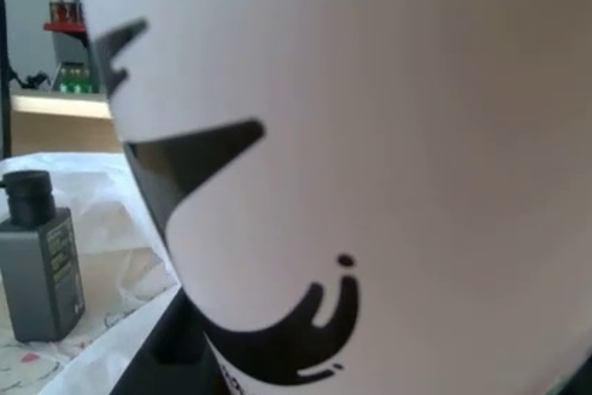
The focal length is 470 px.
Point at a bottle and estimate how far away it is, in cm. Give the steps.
Pixel: (34, 235)
Edges: (23, 170), (50, 340)
Size in the image = √((50 - 23)² + (340 - 170)²) = 172 px
Real size ≈ 13.9 cm
Depth = focal length · real size / size in the image = 470 · 13.9 / 172 = 38.0 cm
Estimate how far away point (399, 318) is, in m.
0.058
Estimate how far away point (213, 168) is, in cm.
5.2
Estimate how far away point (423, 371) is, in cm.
6.3
